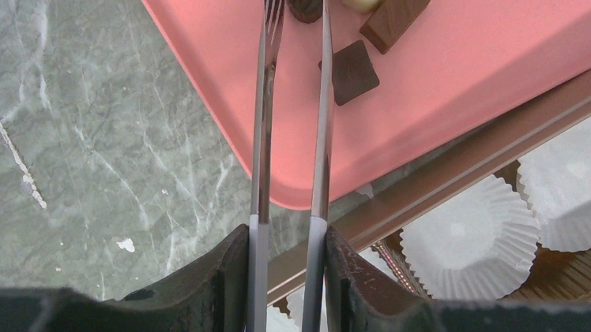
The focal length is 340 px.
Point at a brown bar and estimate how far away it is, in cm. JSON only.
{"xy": [396, 15], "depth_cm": 18.4}
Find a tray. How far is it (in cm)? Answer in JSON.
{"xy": [484, 53], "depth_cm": 19.7}
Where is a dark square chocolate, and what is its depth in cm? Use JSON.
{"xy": [354, 75], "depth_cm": 18.9}
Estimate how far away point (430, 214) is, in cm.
22.2
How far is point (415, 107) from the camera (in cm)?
20.8
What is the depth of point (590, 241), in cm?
20.4
